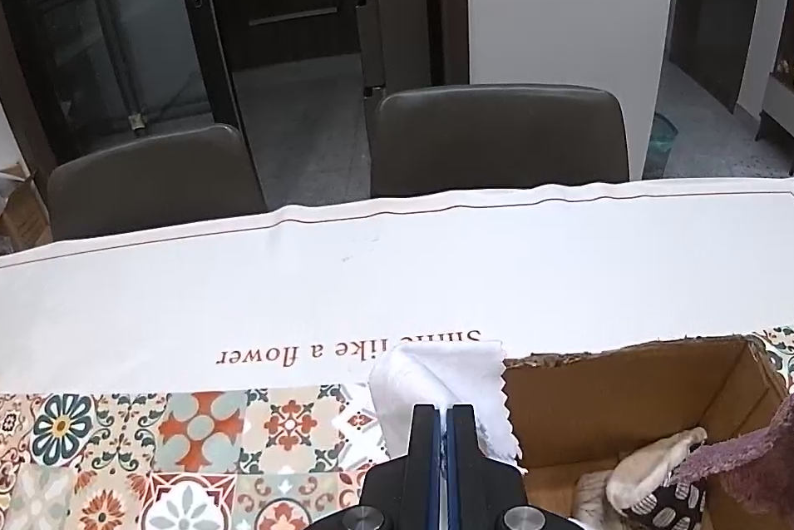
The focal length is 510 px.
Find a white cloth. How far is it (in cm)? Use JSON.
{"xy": [421, 372], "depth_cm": 15.7}
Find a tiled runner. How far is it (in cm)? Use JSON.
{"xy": [61, 507], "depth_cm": 36.8}
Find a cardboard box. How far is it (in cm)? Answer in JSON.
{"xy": [583, 413], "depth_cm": 34.1}
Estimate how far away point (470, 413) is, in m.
0.121
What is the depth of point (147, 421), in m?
0.446
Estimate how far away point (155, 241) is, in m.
0.658
